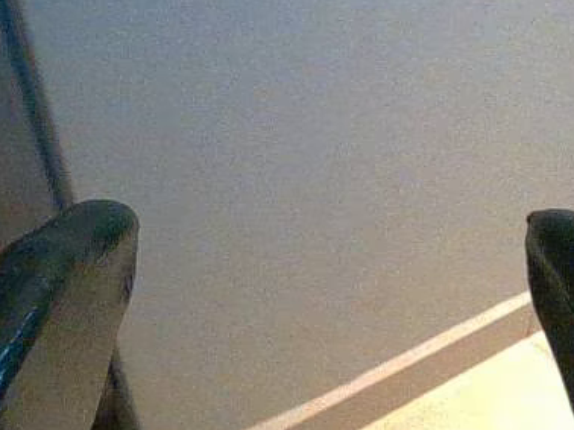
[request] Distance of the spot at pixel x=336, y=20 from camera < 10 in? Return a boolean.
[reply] false
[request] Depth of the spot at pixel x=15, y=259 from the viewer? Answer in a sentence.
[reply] The estimated depth of the spot at pixel x=15, y=259 from the camera is 77 mm.
